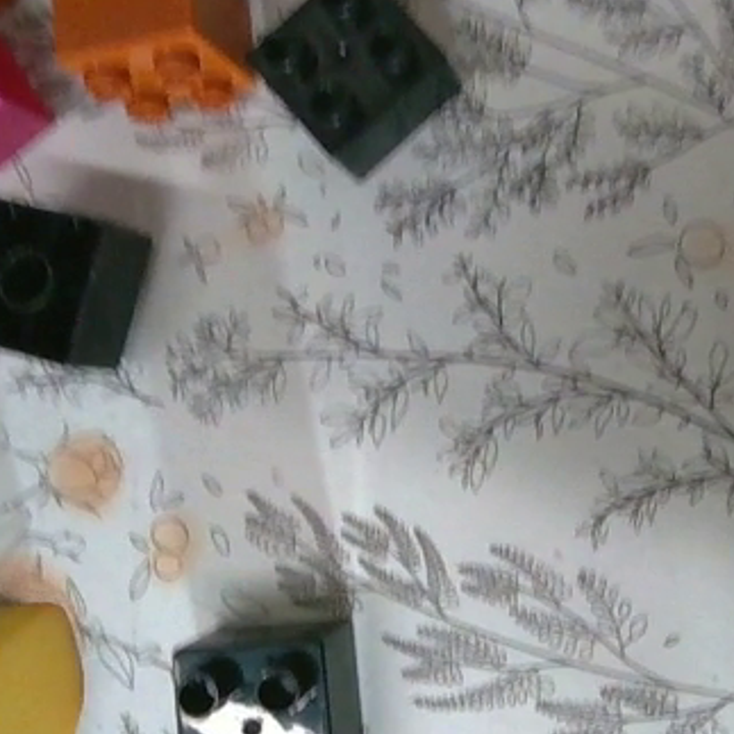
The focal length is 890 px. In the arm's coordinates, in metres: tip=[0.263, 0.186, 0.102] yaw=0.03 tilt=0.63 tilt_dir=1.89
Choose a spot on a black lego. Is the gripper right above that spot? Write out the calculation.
Black lego: pixel (269, 716)
Where the gripper would land: (543, 548)
Gap right in the picture ≈ -0.051 m
Gap up in the picture ≈ -0.029 m
Picture right, in the arm's axes = (cos(yaw), sin(yaw)) = (cos(0.03), sin(0.03)) = (1.000, 0.030)
Picture up, in the arm's axes = (-sin(yaw), cos(yaw)) = (-0.030, 1.000)
Move = gap right × picture right + gap up × picture up = -0.051 × (1.000, 0.030) + (-0.029) × (-0.030, 1.000) = (-0.050, -0.031) m
New position = tip + move = (0.263, 0.186) + (-0.050, -0.031) = (0.213, 0.155) m
Length of the move = √((-0.050)² + (-0.031)²) = 0.059 m
Lined up (within 0.02 m)? 0.059 ≥ 0.02, so no
